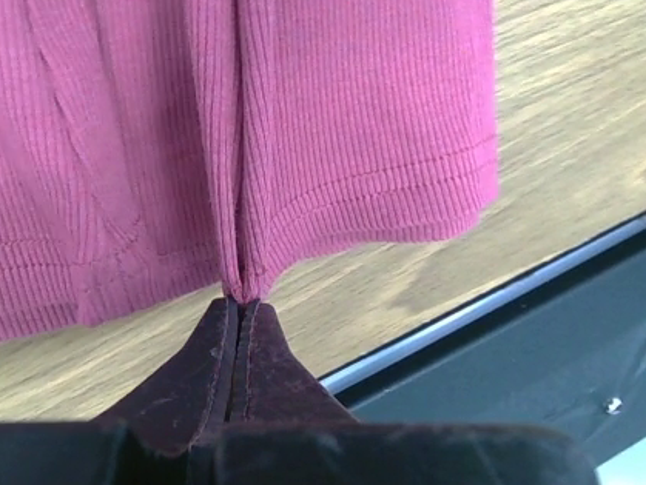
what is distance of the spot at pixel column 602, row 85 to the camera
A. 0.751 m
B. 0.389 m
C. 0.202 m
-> C.
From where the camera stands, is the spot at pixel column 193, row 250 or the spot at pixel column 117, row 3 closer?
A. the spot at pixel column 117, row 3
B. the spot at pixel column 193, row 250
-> A.
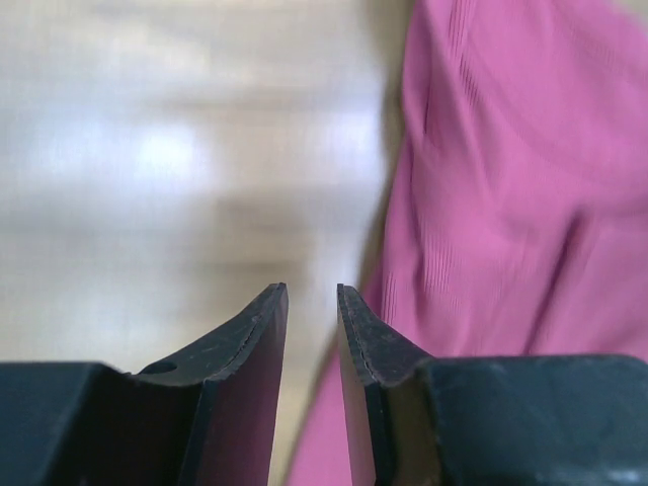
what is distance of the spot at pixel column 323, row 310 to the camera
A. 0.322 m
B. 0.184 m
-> B.
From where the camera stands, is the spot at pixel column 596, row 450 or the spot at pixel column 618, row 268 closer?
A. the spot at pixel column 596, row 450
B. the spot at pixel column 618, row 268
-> A.
